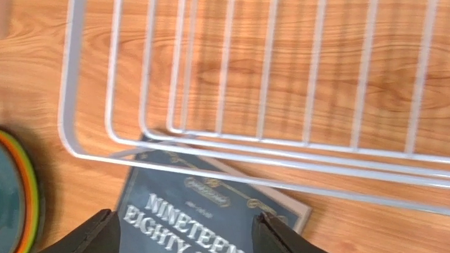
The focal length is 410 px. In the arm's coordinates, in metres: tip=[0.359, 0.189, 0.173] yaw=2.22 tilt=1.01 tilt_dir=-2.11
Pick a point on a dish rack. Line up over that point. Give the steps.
Dish rack: pixel (398, 86)
Spot straight below the gripper: (292, 202)
Gap right in the image ≈ 0.064 m
Gap up in the image ≈ 0.072 m
Image right, in the arm's axes = (cos(yaw), sin(yaw)) = (cos(2.22), sin(2.22)) = (-0.605, 0.797)
Image up, in the arm's axes = (-sin(yaw), cos(yaw)) = (-0.797, -0.605)
Move = gap right × image right + gap up × image up = 0.064 × (-0.605, 0.797) + 0.072 × (-0.797, -0.605) = (-0.096, 0.007) m
New position = tip + move = (0.359, 0.189) + (-0.096, 0.007) = (0.263, 0.196) m
Distance to move = √((-0.096)² + 0.007²) = 0.096 m
Lined up to begin with (within 0.02 m)? 0.096 ≥ 0.02, so no
